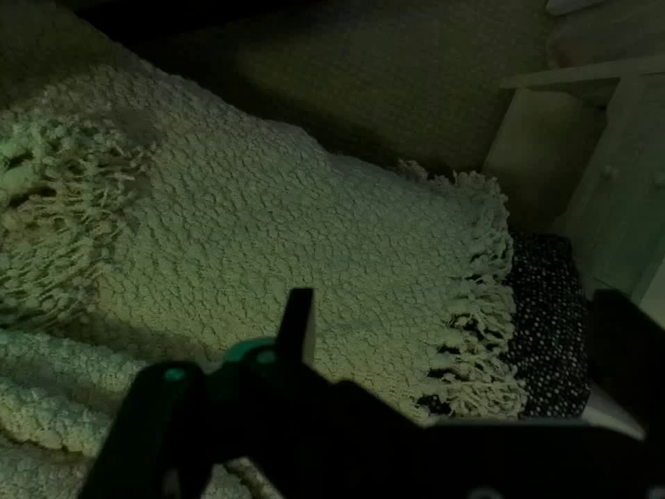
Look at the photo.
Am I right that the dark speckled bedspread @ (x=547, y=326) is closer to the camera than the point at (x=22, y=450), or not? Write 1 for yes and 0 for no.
0
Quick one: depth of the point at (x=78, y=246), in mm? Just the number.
448
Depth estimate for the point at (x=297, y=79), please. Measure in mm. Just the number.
1099
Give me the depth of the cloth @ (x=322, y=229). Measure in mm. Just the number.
556
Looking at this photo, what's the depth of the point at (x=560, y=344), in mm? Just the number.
567
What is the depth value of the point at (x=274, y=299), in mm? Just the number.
507
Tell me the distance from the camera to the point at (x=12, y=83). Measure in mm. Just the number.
501
